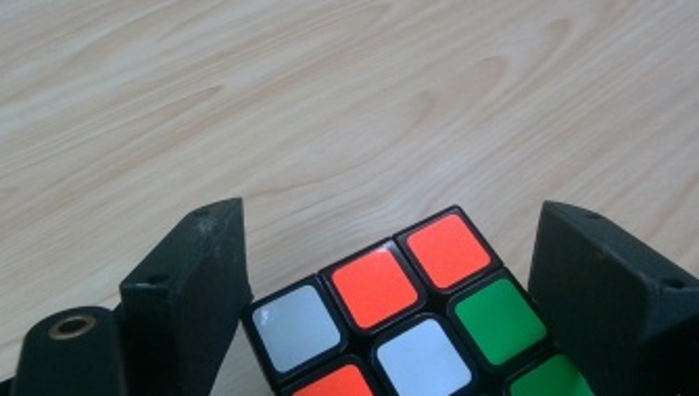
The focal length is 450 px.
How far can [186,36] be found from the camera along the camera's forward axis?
8.86 inches

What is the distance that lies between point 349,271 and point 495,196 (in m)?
0.099

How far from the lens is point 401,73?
0.211 metres

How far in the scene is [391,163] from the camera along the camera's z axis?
18.3 centimetres

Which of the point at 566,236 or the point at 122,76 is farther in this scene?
the point at 122,76

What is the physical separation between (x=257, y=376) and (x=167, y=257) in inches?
3.03

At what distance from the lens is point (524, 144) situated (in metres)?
0.189

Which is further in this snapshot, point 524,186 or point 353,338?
point 524,186

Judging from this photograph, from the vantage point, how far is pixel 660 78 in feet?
0.693

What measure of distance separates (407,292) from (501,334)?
2.2 cm

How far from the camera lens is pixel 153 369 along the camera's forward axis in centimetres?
7.2

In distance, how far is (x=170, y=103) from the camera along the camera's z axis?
0.201 meters

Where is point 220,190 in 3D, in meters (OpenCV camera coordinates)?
(-0.050, -0.003, 0.176)

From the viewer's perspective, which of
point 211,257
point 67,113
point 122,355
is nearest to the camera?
point 122,355

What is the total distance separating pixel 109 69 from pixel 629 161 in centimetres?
23.2

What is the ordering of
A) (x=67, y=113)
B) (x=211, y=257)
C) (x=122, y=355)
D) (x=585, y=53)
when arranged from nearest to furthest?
(x=122, y=355) < (x=211, y=257) < (x=67, y=113) < (x=585, y=53)

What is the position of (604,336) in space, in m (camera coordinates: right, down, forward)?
(0.045, 0.024, 0.078)

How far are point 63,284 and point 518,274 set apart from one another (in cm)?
15.8

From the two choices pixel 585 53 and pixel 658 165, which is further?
pixel 585 53

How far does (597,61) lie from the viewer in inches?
8.55

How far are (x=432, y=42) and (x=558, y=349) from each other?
0.561 ft

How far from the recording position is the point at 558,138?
0.626ft

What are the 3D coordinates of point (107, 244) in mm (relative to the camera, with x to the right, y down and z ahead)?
(-88, 17, 163)
